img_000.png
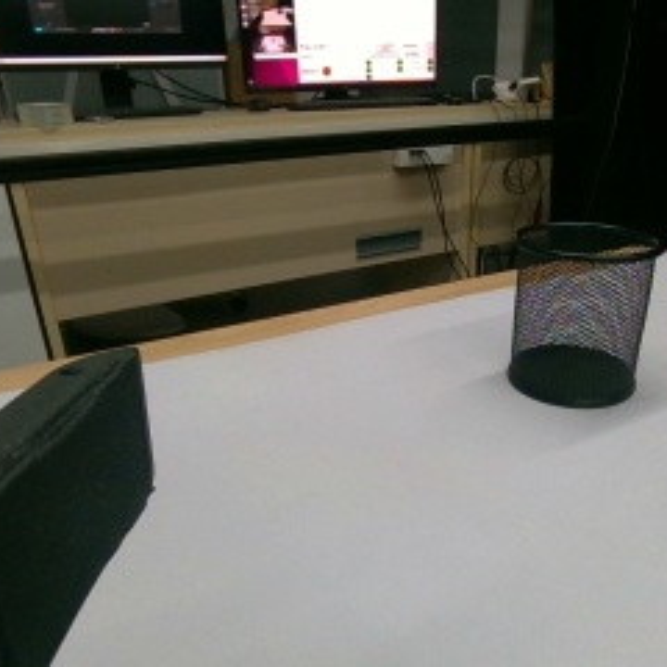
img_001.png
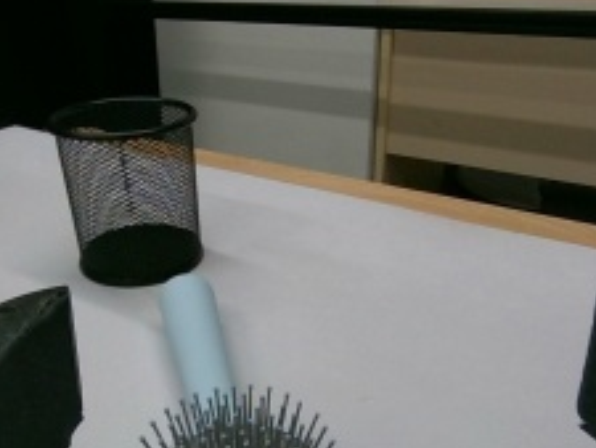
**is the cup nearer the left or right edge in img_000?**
right

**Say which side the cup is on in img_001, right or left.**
left

